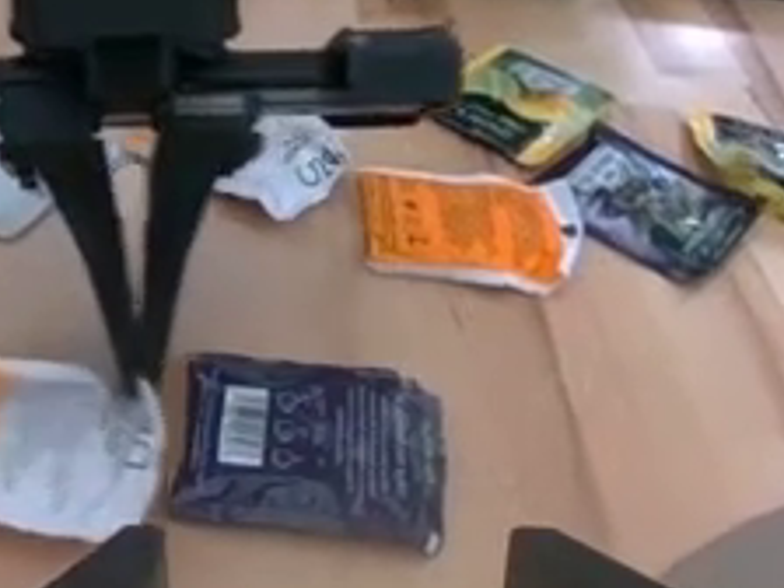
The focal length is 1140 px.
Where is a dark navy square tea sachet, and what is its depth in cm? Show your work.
Location: (309, 439)
Endpoints: (187, 431), (444, 466)
Apparent size = sqrt((444 - 187)^2 + (466 - 431)^2) = 259 px
Real size ≈ 7.3 cm
Depth = focal length * real size / apparent size = 1140 * 7.3 / 259 = 32.1 cm
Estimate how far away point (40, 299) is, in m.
0.36
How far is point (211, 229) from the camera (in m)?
0.40
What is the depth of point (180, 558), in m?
0.29
